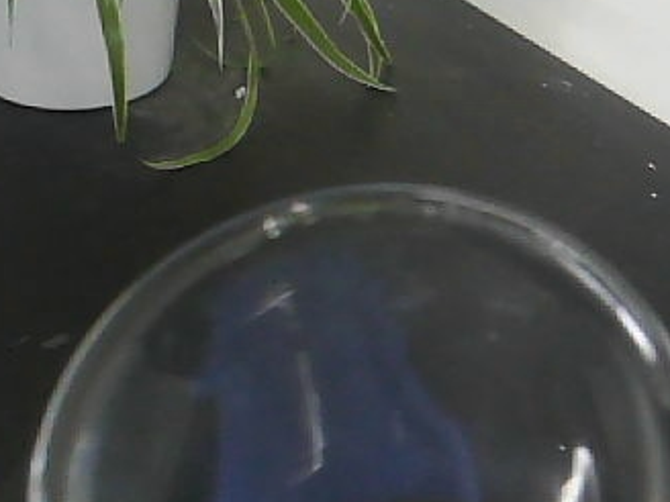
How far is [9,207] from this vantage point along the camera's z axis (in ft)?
2.179

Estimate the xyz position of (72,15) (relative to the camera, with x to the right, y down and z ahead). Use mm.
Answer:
(-175, -159, 683)

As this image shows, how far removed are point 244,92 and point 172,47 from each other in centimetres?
6.5

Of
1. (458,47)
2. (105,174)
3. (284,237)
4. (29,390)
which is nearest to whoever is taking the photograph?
(284,237)

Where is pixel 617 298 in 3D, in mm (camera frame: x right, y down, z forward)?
(31, 5, 109)

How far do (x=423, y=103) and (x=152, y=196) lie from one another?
0.854 feet

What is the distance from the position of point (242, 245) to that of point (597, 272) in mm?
40

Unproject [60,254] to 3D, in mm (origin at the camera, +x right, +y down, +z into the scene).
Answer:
(-167, 1, 631)

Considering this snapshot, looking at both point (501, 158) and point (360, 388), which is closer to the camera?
point (360, 388)

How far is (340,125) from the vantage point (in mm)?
780

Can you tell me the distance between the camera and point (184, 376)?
0.371ft

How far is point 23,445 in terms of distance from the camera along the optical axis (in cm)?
50.8

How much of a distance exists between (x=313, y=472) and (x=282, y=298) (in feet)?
0.068

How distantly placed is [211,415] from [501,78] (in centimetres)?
79.0

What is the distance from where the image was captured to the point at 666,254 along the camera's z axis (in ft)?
2.269

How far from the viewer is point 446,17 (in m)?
0.960

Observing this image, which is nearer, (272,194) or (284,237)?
(284,237)

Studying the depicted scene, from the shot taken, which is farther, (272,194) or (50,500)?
(272,194)

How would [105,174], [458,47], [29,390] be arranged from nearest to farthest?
[29,390]
[105,174]
[458,47]

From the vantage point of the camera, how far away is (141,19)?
2.354 ft

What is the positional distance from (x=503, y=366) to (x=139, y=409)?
0.133 feet

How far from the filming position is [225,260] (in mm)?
117

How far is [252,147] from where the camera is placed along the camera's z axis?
0.740m
